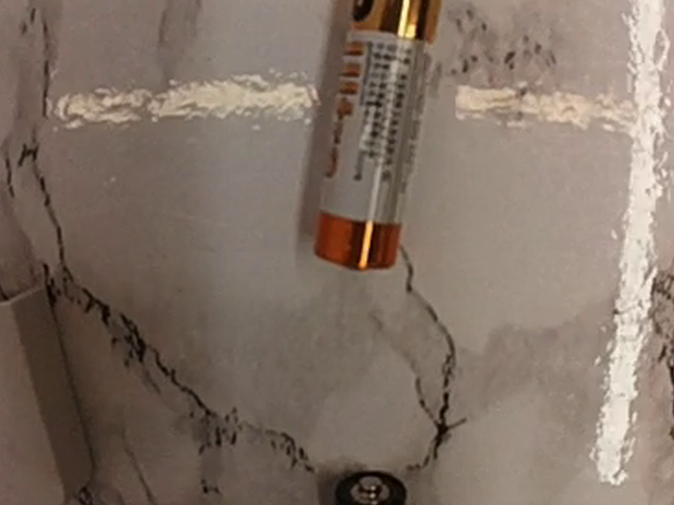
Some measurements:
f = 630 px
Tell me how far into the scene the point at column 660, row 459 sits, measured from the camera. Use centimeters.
approximately 8.5 centimeters
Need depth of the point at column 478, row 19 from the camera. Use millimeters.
approximately 74 millimeters
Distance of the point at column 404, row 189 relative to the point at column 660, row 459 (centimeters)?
approximately 5.9 centimeters
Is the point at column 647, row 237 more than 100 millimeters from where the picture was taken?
nope
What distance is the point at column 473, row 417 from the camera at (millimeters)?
approximately 86 millimeters
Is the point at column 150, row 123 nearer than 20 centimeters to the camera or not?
yep
